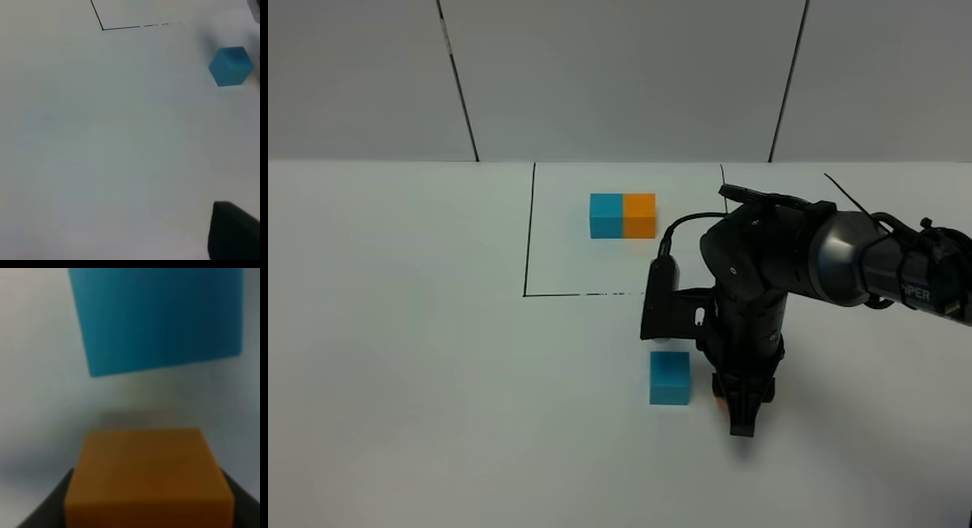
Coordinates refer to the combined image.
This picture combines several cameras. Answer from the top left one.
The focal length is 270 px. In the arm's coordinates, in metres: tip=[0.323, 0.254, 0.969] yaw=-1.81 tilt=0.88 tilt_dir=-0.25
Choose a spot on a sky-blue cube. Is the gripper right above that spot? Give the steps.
Sky-blue cube: at (231, 66)
Spot straight below the gripper: (89, 252)
Error right in the picture ~ 0.208 m
Error up in the picture ~ 0.248 m
Picture right, in the arm's axes = (cos(yaw), sin(yaw)) = (cos(-1.81), sin(-1.81)) = (-0.237, -0.972)
Picture up, in the arm's axes = (-sin(yaw), cos(yaw)) = (0.972, -0.237)
Move = error right * picture right + error up * picture up = 0.208 * (-0.237, -0.972) + 0.248 * (0.972, -0.237) = (0.192, -0.261) m
Goal = tip + move = (0.323, 0.254) + (0.192, -0.261) = (0.515, -0.007) m
Distance to move = sqrt(0.192**2 + (-0.261)**2) = 0.324 m
Lined up (within 0.02 m)? 0.324 >= 0.02, so no
